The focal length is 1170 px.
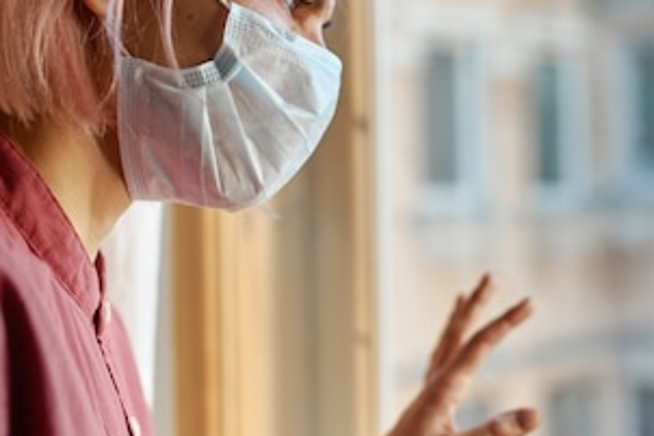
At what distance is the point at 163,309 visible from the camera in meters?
1.22

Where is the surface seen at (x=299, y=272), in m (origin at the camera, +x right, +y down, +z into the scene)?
(-0.03, 0.06, 1.27)

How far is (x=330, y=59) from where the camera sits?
78cm

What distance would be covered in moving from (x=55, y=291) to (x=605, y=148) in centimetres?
326

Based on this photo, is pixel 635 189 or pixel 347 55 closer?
pixel 347 55

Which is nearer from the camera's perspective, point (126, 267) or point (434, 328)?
point (126, 267)

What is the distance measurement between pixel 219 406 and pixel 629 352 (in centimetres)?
263

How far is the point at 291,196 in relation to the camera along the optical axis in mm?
1273

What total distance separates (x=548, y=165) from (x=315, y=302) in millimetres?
2540

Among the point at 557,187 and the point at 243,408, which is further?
the point at 557,187

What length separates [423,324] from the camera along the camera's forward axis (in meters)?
1.82

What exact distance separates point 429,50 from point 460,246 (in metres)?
0.61

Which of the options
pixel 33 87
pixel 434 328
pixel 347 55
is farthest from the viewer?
pixel 434 328

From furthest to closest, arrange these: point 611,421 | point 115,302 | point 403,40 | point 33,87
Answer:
point 611,421
point 403,40
point 115,302
point 33,87

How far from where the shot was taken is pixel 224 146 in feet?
2.41

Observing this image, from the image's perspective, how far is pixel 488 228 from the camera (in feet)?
10.7

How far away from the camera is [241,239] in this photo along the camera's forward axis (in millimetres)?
1229

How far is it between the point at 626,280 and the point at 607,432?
0.48 meters

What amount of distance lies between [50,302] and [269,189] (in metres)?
0.20

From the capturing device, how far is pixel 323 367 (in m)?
1.26

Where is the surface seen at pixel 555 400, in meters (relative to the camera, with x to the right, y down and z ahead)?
(0.67, 0.53, 3.39)

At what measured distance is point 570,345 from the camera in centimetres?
349

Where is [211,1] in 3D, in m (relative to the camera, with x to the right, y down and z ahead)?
(-0.07, -0.13, 0.71)
